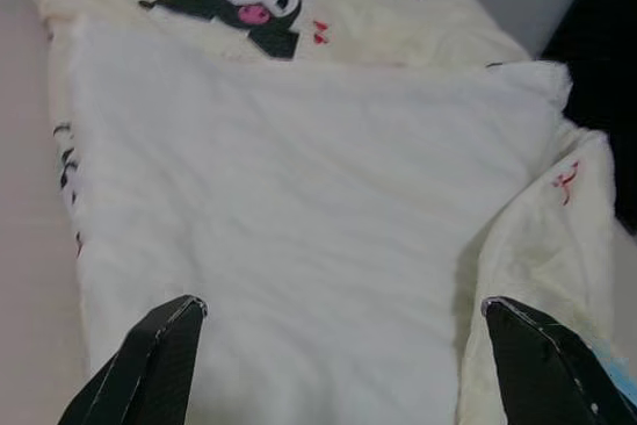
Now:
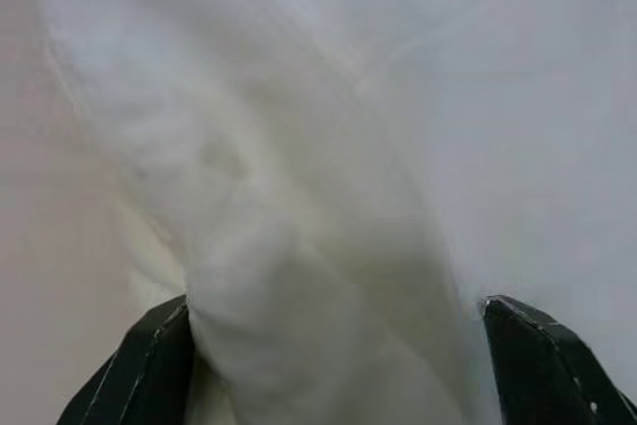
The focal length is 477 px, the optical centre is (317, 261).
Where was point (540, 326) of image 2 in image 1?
on the gripper
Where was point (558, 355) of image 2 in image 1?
on the gripper
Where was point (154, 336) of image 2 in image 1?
on the gripper
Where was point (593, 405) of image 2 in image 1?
on the gripper
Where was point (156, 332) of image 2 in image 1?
on the gripper
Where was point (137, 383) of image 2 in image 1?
on the gripper
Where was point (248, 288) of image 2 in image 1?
out of view
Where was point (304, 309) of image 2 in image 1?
out of view
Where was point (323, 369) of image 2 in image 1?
out of view
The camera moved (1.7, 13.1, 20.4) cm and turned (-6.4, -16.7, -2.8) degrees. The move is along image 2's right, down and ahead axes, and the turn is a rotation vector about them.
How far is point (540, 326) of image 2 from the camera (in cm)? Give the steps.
Match in image 1: it moves with the camera, so can't triangulate
Depth by eye ≈ 8.5 cm
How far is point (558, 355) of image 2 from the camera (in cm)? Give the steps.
Match in image 1: it moves with the camera, so can't triangulate
Depth by eye ≈ 7.7 cm
